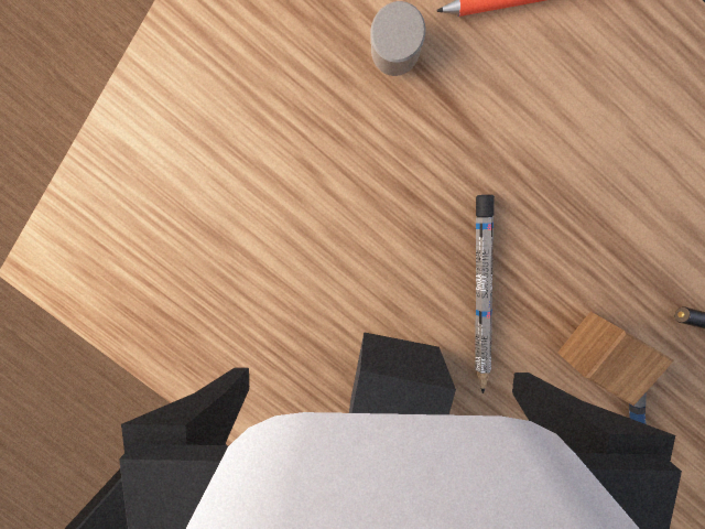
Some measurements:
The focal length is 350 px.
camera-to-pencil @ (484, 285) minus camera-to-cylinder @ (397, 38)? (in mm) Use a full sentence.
The depth of the pencil @ (484, 285) exceeds that of the cylinder @ (397, 38) by 39 mm.

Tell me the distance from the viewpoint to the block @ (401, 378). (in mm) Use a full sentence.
Seen from the camera, the block @ (401, 378) lies at a depth of 189 mm.

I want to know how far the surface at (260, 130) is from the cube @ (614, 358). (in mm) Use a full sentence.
Going straight from the surface at (260, 130) to the cube @ (614, 358) covers 248 mm.

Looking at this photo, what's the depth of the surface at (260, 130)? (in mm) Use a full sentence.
The estimated depth of the surface at (260, 130) from the camera is 218 mm.

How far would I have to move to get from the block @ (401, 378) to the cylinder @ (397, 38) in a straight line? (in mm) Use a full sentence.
The distance of the block @ (401, 378) from the cylinder @ (397, 38) is about 179 mm.

